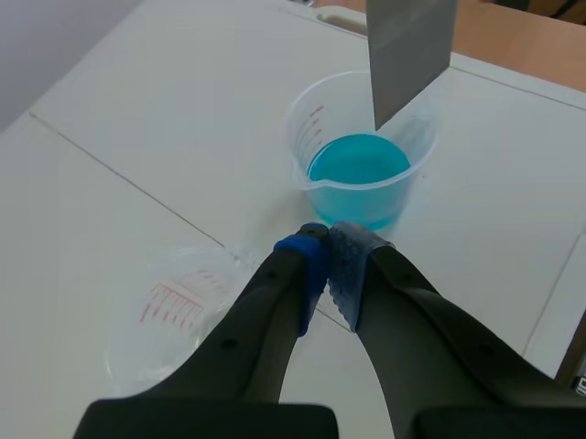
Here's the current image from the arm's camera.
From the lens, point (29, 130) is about 39.8 cm away.
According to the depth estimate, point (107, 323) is 29.1 cm from the camera.
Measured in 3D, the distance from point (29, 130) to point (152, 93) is 14.6 cm.
